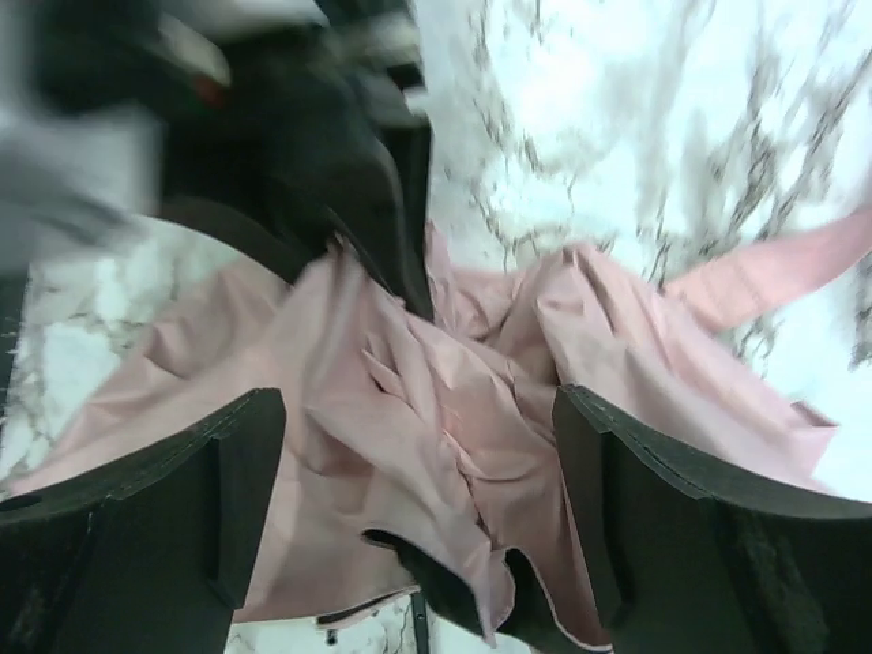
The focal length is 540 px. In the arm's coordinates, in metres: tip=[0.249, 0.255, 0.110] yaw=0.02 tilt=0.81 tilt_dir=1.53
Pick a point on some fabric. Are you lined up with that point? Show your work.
Fabric: pixel (418, 439)
Spot straight below the gripper: (416, 383)
Offset right in the image ~ 0.001 m
Offset up in the image ~ -0.016 m
Image right, in the arm's axes = (cos(yaw), sin(yaw)) = (cos(0.02), sin(0.02)) = (1.000, 0.020)
Image up, in the arm's axes = (-sin(yaw), cos(yaw)) = (-0.020, 1.000)
Move = offset right * image right + offset up * image up = 0.001 * (1.000, 0.020) + (-0.016) * (-0.020, 1.000) = (0.001, -0.016) m
New position = tip + move = (0.249, 0.255) + (0.001, -0.016) = (0.250, 0.239) m
Length of the move = sqrt(0.001**2 + (-0.016)**2) = 0.016 m
Lined up (within 0.02 m)? 0.016 < 0.02, so yes
